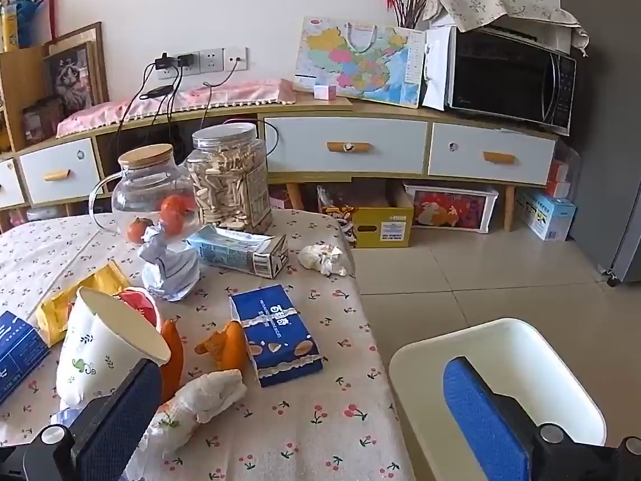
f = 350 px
(1) how far away is the white bin at (518, 365) from the camera in this shot
Reply in plain English.
Solution: Somewhere near 40.1 centimetres.
(2) Quick check: width of the smaller blue biscuit box at (284, 352)? Reply in plain English.
Solution: I'd estimate 5.4 centimetres.
